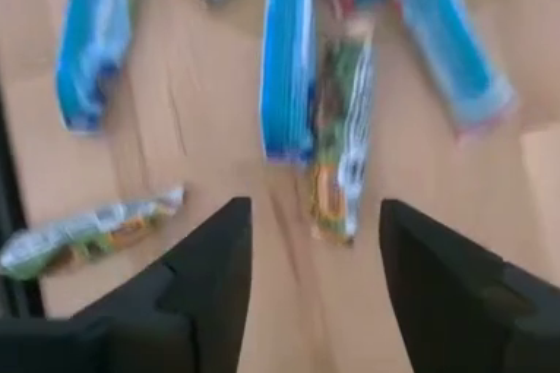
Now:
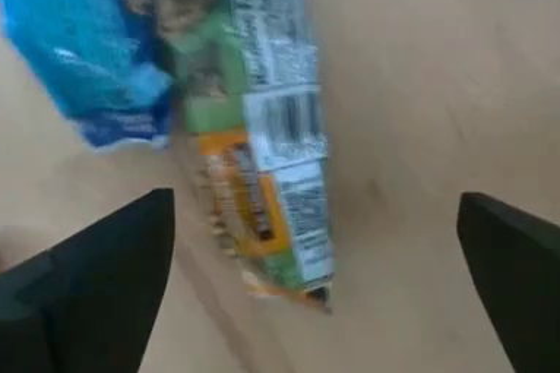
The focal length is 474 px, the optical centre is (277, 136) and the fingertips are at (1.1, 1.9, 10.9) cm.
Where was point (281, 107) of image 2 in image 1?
[352, 163]
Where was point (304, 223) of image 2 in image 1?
[351, 210]
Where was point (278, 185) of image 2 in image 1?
[345, 193]
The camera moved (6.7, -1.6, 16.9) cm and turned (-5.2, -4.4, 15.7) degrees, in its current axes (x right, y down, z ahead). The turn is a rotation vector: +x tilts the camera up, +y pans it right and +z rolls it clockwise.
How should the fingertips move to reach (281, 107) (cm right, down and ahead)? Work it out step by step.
In image 1: (352, 163)
Lens distortion: small
Corrected for the turn = (352, 163) rotated by (5.2, 4.4, -15.7) degrees = (388, 94)
Parallax in x = 388 - 281 = 107 px
Pixels from centre = 388 - 277 = 111 px
Depth = (focal length × move right - pixels from centre × move ahead) / parallax = (474 × 6.7 - 111 × 16.9) / 107 = (3175.8 - 1875.9) / 107 = 1299.9 / 107 = 12.1 cm
Right of the camera = (x - centre x) × depth / focal length = (281 - 277) × 12.1 / 474 = 0.1 cm
Down from the camera = (y - centre y) × depth / focal length = (107 - 136) × 12.1 / 474 = -0.7 cm
From the fingertips = (right, down, depth) - fingertips = (0.1, -0.7, 12.1) - (1.1, 1.9, 10.9) = (-1.0, -2.6, 1.2) cm
If I closed now, would that point be between the fingertips? no
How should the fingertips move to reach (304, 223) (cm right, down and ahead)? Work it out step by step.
In image 1: (351, 210)
Lens distortion: small
Corrected for the turn = (351, 210) rotated by (5.2, 4.4, -15.7) degrees = (399, 140)
Parallax in x = 399 - 304 = 95 px
Pixels from centre = 399 - 277 = 122 px
Depth = (focal length × move right - pixels from centre × move ahead) / parallax = (474 × 6.7 - 122 × 16.9) / 95 = (3175.8 - 2061.8) / 95 = 1114 / 95 = 11.7 cm
Right of the camera = (x - centre x) × depth / focal length = (304 - 277) × 11.7 / 474 = 0.7 cm
Down from the camera = (y - centre y) × depth / focal length = (223 - 136) × 11.7 / 474 = 2.1 cm
From the fingertips = (right, down, depth) - fingertips = (0.7, 2.1, 11.7) - (1.1, 1.9, 10.9) = (-0.4, 0.2, 0.8) cm
If I closed now, would that point be between the fingertips? maybe
